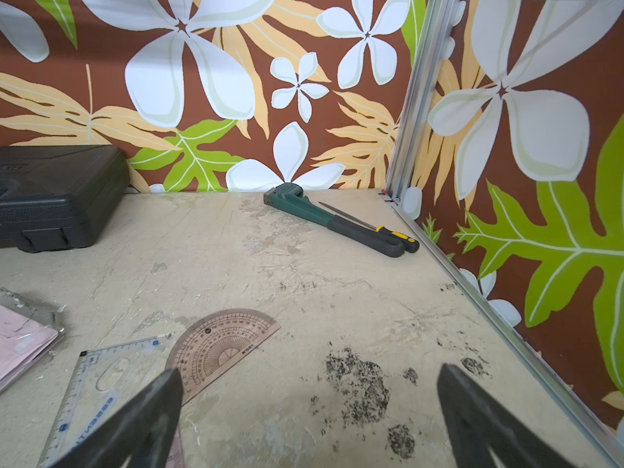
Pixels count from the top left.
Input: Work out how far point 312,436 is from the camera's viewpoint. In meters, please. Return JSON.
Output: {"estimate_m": 0.180}
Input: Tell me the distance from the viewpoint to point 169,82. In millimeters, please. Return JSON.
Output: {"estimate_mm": 395}
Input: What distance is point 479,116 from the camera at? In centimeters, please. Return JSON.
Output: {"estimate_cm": 36.6}
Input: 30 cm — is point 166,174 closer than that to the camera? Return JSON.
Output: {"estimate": false}
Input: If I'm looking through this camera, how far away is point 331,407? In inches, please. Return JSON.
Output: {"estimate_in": 7.7}
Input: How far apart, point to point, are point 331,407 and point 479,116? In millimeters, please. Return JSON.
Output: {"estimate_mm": 388}
